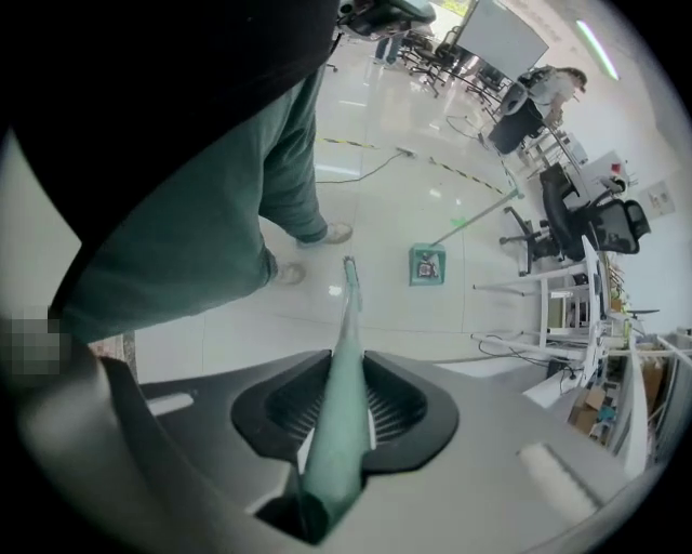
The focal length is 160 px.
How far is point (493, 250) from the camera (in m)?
1.05
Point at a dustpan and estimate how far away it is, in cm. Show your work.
Location: (416, 265)
Edges: (427, 243), (427, 285)
Apparent size = 285 − 243 = 42 px
Actual size ≈ 24.6 cm
Depth = focal length × actual size ÷ apparent size = 160 × 24.6 ÷ 42 = 93.7 cm
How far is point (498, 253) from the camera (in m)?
1.06
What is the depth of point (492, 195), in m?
1.16
